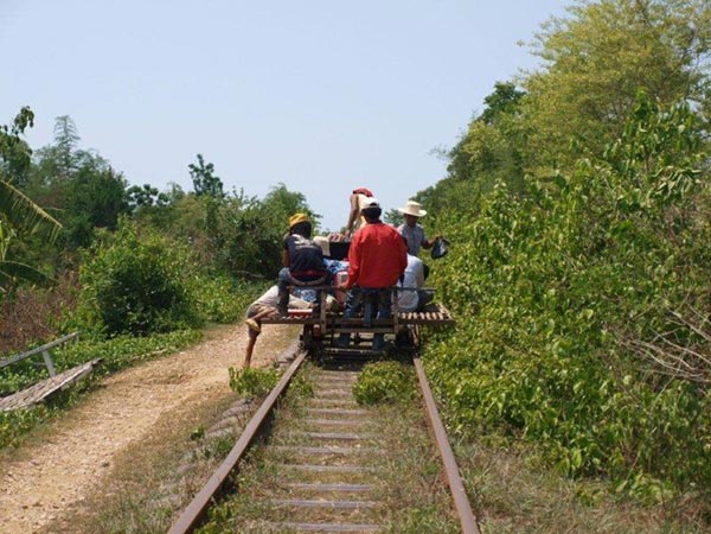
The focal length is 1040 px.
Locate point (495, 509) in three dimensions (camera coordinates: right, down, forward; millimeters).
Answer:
(942, 1626, 6953)

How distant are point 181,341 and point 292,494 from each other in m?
12.3

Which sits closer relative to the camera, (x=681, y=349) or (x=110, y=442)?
(x=681, y=349)

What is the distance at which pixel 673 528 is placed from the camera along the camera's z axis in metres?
7.05

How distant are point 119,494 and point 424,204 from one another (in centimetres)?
5958

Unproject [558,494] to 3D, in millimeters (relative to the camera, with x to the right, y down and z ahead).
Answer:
(1468, 1639, 7488)

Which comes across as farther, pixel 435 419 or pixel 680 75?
pixel 680 75

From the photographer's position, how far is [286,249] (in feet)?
43.8

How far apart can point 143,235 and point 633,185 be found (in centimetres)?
1815

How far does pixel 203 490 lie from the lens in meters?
6.80

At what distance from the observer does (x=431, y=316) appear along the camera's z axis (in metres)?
13.2

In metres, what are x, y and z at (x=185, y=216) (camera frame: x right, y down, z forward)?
(-6.03, -1.79, 36.78)

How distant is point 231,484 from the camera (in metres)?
7.36

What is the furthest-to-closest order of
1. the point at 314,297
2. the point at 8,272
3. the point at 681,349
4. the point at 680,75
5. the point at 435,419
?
the point at 680,75
the point at 8,272
the point at 314,297
the point at 435,419
the point at 681,349

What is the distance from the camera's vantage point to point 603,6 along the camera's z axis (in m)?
37.8

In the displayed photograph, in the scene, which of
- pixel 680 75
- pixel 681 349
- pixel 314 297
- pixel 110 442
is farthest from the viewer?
pixel 680 75

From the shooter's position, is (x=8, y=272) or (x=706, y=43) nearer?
(x=8, y=272)

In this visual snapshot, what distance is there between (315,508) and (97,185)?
203 ft

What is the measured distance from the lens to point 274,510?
6.87 m

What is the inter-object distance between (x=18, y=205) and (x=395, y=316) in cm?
1148

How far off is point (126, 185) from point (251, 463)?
64.3 m

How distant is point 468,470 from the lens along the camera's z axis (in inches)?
307

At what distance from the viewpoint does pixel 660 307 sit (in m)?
7.71
